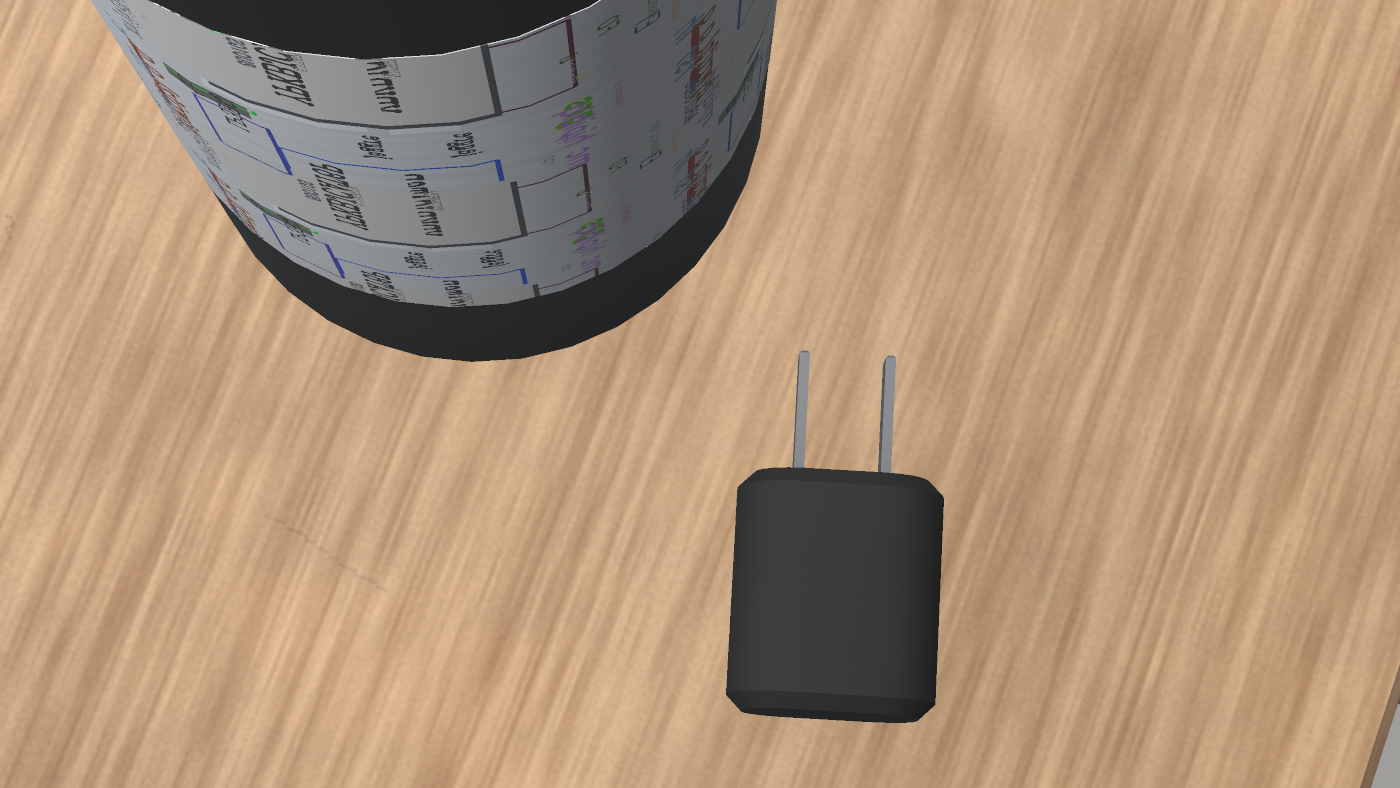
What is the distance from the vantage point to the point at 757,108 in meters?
0.40

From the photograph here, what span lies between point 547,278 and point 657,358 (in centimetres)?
5.2

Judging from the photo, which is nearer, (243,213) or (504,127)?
(504,127)

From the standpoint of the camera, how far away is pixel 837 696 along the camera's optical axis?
39.9cm

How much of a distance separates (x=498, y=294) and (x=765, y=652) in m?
0.06

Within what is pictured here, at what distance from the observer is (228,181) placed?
1.181 feet

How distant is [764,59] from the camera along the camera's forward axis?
0.38m

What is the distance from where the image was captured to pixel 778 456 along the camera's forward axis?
42.7 centimetres

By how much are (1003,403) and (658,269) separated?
2.31 inches

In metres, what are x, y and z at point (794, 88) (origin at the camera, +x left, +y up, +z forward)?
(-0.015, 0.047, 0.438)

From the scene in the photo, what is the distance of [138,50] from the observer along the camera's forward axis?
311 millimetres

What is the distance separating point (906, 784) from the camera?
41.9 centimetres

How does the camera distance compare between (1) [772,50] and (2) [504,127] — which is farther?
(1) [772,50]

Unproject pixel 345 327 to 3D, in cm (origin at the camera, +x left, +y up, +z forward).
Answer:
(5.4, 1.0, 42.8)

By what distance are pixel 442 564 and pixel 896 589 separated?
0.07 metres

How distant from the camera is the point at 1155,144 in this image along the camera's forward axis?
1.433 feet

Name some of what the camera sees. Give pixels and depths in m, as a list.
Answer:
- charger (836, 585): 0.401 m

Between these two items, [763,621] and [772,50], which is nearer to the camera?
[763,621]
